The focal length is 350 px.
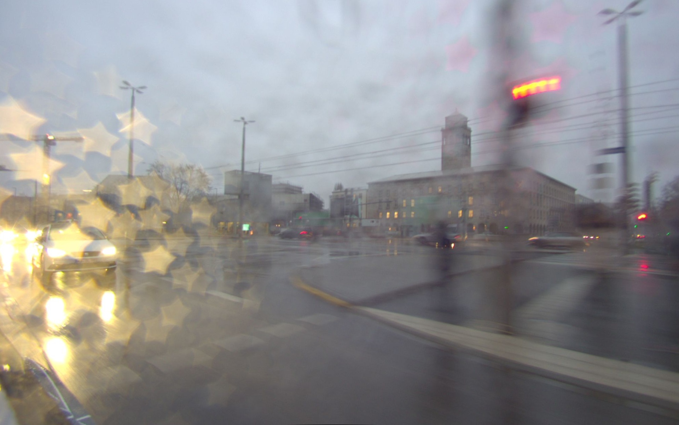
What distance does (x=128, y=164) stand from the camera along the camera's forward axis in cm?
3361

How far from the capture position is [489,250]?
69.7 ft

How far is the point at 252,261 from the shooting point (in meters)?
39.5

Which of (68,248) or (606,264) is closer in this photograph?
(606,264)

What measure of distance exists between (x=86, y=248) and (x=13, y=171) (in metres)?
24.4

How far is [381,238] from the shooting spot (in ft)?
213

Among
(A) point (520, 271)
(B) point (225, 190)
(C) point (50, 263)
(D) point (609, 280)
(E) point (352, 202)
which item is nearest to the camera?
(A) point (520, 271)

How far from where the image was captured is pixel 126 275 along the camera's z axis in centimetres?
1022

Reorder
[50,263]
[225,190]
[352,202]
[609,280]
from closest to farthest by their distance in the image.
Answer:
[609,280] < [50,263] < [352,202] < [225,190]

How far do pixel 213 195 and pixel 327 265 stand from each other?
125 ft

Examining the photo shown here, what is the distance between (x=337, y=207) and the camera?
252 ft

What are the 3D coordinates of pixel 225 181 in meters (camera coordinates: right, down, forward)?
(-23.98, -6.43, 77.95)

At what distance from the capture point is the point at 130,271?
11.1 metres

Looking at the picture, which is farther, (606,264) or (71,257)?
(71,257)

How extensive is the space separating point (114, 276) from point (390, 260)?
8764 millimetres

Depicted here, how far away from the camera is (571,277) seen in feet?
18.2

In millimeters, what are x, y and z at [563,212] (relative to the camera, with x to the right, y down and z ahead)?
(3756, 17, 5766)

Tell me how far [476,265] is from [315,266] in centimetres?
498

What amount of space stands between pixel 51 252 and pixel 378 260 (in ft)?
34.1

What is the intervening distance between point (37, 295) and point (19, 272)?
0.82 meters

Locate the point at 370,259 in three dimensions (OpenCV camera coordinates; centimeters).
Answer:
(140, 179, 1357)

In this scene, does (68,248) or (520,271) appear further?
(68,248)

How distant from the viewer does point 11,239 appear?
28722 mm
